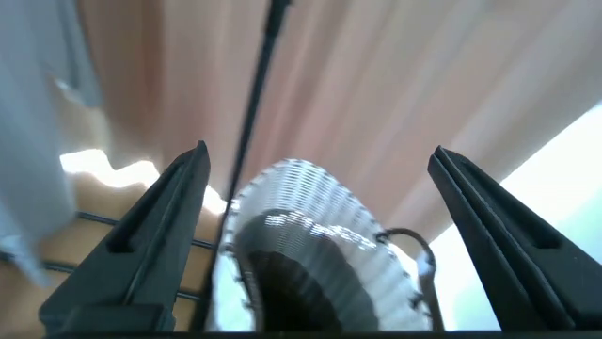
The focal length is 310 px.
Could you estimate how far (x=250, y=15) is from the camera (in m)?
0.61

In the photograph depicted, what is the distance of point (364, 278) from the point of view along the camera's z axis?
621 millimetres

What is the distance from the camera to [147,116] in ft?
2.62

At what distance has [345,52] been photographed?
0.66 m

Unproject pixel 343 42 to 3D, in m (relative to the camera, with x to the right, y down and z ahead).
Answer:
(0.097, -0.273, 0.649)

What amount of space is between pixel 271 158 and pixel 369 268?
42.3 centimetres

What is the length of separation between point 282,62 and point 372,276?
493mm

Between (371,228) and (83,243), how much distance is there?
2.404 feet

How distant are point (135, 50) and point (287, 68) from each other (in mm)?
336

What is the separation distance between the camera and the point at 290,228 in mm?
724

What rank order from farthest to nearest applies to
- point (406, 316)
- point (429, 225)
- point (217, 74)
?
point (429, 225) > point (217, 74) > point (406, 316)

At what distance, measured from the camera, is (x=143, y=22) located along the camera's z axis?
61.7cm

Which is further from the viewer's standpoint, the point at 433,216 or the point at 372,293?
the point at 433,216

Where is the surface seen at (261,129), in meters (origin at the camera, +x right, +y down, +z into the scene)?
(-0.098, -0.109, 0.816)

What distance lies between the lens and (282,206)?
0.69m

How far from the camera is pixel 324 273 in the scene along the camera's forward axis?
722 millimetres

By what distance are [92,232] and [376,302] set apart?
74.6cm

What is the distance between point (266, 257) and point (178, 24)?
568mm

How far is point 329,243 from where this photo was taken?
0.69m

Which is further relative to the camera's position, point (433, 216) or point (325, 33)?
point (433, 216)

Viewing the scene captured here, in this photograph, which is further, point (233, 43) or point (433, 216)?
point (433, 216)

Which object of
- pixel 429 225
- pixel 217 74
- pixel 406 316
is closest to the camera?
pixel 406 316

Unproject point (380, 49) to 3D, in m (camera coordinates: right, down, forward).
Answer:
(0.179, -0.265, 0.663)
